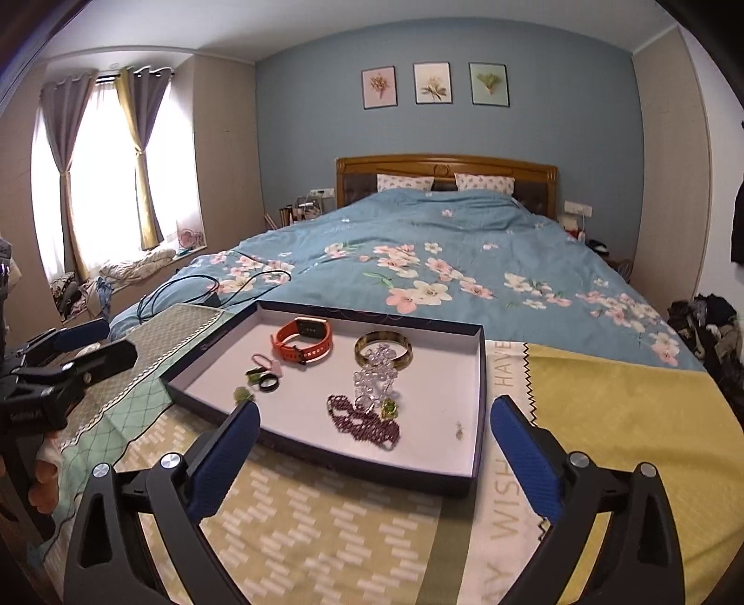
If I flick the wooden headboard at x=533, y=179 sideways toward whichever left-or-right border of the image is closest, does it go right or left?
Right
If the robot shifts sideways to the camera's right, does it go away from or toward the wooden headboard at x=533, y=179?
Toward
